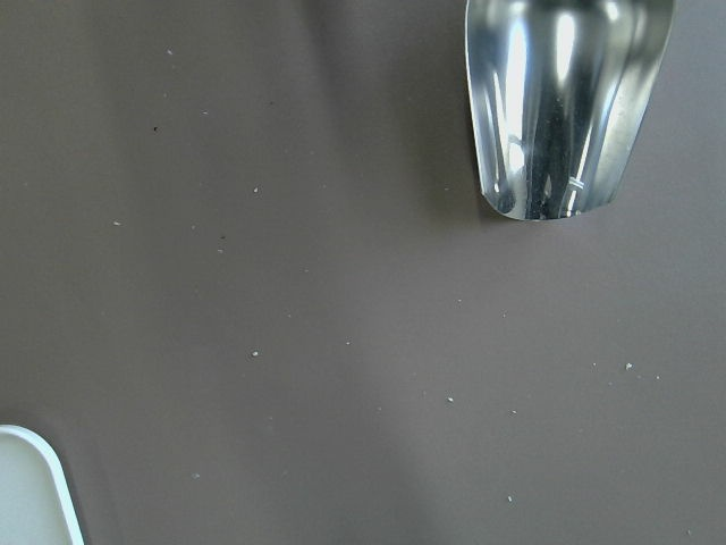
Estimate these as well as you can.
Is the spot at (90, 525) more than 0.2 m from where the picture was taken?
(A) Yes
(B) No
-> A
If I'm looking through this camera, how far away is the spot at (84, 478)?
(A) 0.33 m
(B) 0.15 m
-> A
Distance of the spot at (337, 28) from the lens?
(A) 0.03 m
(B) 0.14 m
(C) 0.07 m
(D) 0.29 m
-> D
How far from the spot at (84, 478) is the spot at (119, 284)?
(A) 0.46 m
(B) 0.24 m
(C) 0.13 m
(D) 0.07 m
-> C
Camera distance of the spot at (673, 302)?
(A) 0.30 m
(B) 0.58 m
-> A
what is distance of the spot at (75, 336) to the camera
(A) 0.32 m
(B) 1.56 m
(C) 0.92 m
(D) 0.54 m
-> A
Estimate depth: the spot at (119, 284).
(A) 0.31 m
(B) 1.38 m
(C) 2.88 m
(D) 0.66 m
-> A
